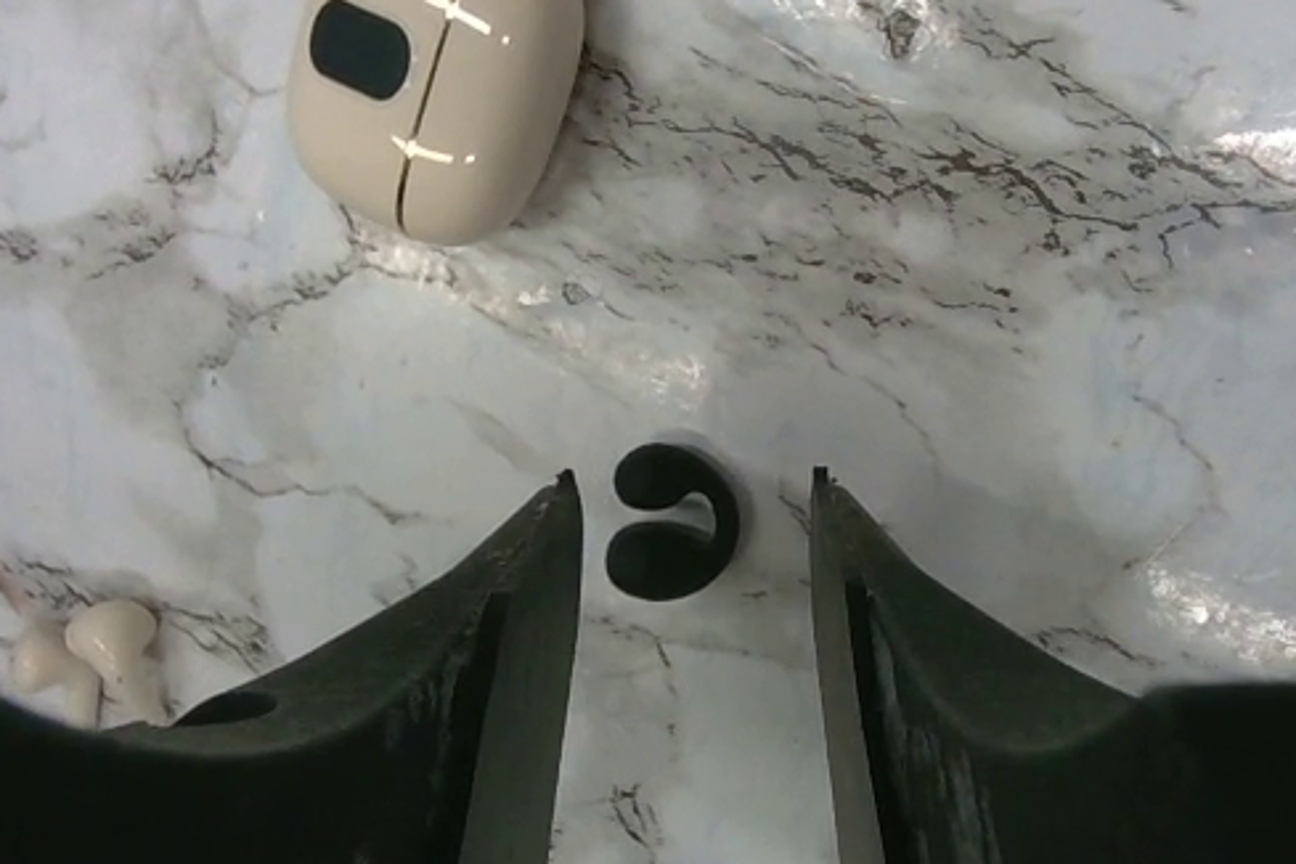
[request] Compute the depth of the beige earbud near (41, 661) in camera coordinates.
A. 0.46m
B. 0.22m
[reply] B
